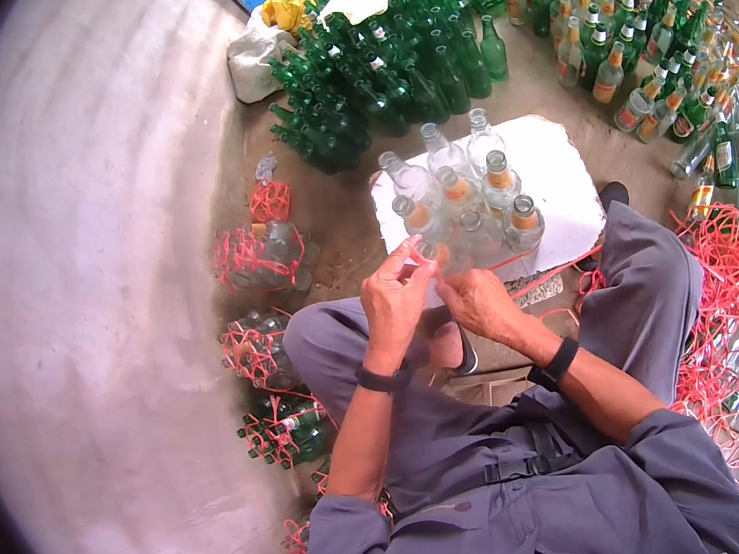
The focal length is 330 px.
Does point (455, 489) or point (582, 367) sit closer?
point (582, 367)

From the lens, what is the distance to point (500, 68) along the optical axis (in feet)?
2.424

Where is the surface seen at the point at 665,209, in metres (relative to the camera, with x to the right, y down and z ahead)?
(0.760, -0.175, 0.574)

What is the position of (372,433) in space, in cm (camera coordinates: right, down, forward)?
(-0.4, 19.2, 37.0)

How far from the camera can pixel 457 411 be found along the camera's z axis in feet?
1.567

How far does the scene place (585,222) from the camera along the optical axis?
1.725 ft

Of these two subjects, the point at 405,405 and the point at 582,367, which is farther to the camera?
the point at 405,405

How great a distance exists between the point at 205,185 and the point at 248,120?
1.359 feet

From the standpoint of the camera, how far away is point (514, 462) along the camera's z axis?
31.9 cm

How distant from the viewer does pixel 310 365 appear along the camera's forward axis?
46.5 centimetres

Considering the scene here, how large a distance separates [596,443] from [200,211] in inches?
46.44

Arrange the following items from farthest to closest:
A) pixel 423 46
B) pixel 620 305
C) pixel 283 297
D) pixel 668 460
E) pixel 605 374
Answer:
pixel 283 297 > pixel 423 46 > pixel 620 305 > pixel 605 374 > pixel 668 460

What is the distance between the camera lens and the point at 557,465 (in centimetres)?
29.1

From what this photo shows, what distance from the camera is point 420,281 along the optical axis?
0.392m

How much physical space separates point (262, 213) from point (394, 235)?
25.65 inches

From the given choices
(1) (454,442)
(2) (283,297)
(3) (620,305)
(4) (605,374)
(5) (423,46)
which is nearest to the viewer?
(4) (605,374)

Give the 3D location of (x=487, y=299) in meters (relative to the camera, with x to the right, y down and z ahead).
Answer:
(0.137, 0.027, 0.363)

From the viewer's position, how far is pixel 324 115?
814 millimetres

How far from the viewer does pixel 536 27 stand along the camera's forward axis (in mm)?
739

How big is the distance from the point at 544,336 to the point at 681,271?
186 millimetres

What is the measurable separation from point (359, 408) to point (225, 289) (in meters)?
0.800

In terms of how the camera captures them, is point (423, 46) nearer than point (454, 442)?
No

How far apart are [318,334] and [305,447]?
1.700 ft
